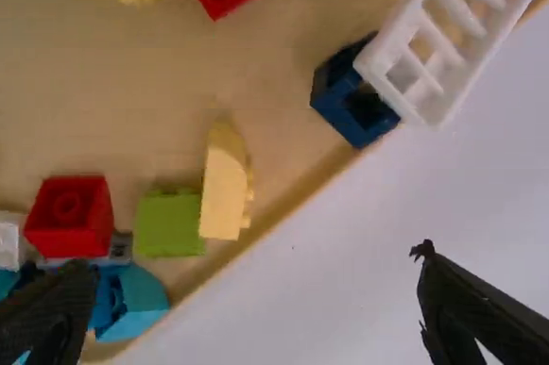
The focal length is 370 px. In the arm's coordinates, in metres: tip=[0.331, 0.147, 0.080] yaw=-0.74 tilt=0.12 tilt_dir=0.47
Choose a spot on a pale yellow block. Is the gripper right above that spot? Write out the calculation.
Pale yellow block: at (226, 188)
Going straight down, the gripper lands at: (248, 157)
Offset right in the image ≈ -0.010 m
Offset up in the image ≈ -0.012 m
Image right, in the arm's axes = (cos(yaw), sin(yaw)) = (cos(-0.74), sin(-0.74)) = (0.738, -0.674)
Image up, in the arm's axes = (-sin(yaw), cos(yaw)) = (0.674, 0.738)
Move = offset right * image right + offset up * image up = -0.010 * (0.738, -0.674) + (-0.012) * (0.674, 0.738) = (-0.015, -0.002) m
New position = tip + move = (0.331, 0.147) + (-0.015, -0.002) = (0.316, 0.145) m
Length of the move = sqrt((-0.015)^2 + (-0.002)^2) = 0.015 m
Lined up (within 0.02 m)? 0.015 < 0.02, so yes
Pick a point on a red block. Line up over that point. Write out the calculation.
Red block: at (71, 219)
Going straight down, the gripper lands at: (248, 157)
Offset right in the image ≈ -0.086 m
Offset up in the image ≈ -0.031 m
Image right, in the arm's axes = (cos(yaw), sin(yaw)) = (cos(-0.74), sin(-0.74)) = (0.738, -0.674)
Image up, in the arm's axes = (-sin(yaw), cos(yaw)) = (0.674, 0.738)
Move = offset right * image right + offset up * image up = -0.086 * (0.738, -0.674) + (-0.031) * (0.674, 0.738) = (-0.084, 0.035) m
New position = tip + move = (0.331, 0.147) + (-0.084, 0.035) = (0.247, 0.182) m
Length of the move = sqrt((-0.084)^2 + 0.035^2) = 0.091 m
Lined up before moving (within 0.02 m)? 0.091 >= 0.02, so no
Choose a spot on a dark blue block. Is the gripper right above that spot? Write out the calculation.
Dark blue block: at (348, 103)
Going straight down, the gripper lands at: (248, 157)
Offset right in the image ≈ 0.043 m
Offset up in the image ≈ 0.027 m
Image right, in the arm's axes = (cos(yaw), sin(yaw)) = (cos(-0.74), sin(-0.74)) = (0.738, -0.674)
Image up, in the arm's axes = (-sin(yaw), cos(yaw)) = (0.674, 0.738)
Move = offset right * image right + offset up * image up = 0.043 * (0.738, -0.674) + 0.027 * (0.674, 0.738) = (0.050, -0.009) m
New position = tip + move = (0.331, 0.147) + (0.050, -0.009) = (0.381, 0.138) m
Length of the move = sqrt(0.050^2 + (-0.009)^2) = 0.051 m
Lined up (within 0.02 m)? 0.051 >= 0.02, so no
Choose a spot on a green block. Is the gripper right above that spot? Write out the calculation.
Green block: at (165, 232)
Going straight down, the gripper lands at: (248, 157)
Offset right in the image ≈ -0.041 m
Offset up in the image ≈ -0.038 m
Image right, in the arm's axes = (cos(yaw), sin(yaw)) = (cos(-0.74), sin(-0.74)) = (0.738, -0.674)
Image up, in the arm's axes = (-sin(yaw), cos(yaw)) = (0.674, 0.738)
Move = offset right * image right + offset up * image up = -0.041 * (0.738, -0.674) + (-0.038) * (0.674, 0.738) = (-0.056, 0.000) m
New position = tip + move = (0.331, 0.147) + (-0.056, 0.000) = (0.275, 0.147) m
Length of the move = sqrt((-0.056)^2 + 0.000^2) = 0.056 m
Lined up (within 0.02 m)? 0.056 >= 0.02, so no
